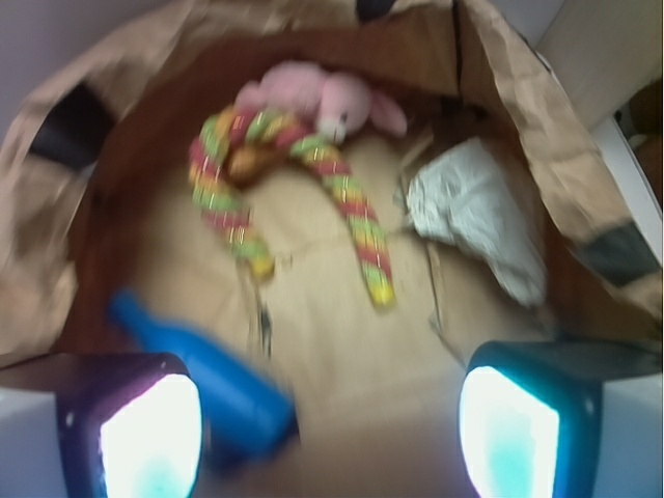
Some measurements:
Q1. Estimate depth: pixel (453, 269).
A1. 19.9 centimeters.

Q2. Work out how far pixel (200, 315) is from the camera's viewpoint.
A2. 19.5 centimeters.

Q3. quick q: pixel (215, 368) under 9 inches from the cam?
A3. Yes.

